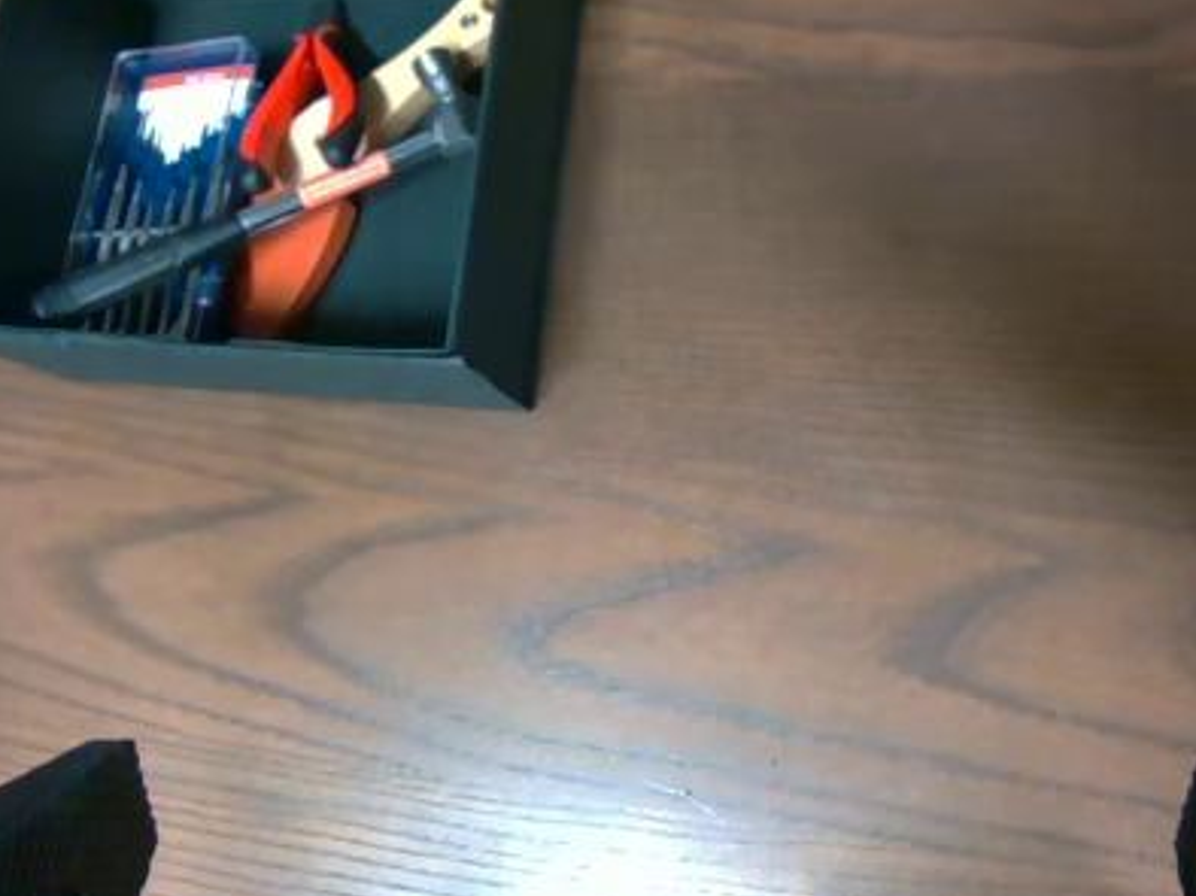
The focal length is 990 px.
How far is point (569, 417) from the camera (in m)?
0.369
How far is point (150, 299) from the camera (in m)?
0.380
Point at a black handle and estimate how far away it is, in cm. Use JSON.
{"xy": [144, 268], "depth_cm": 35.8}
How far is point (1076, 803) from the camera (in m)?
0.314
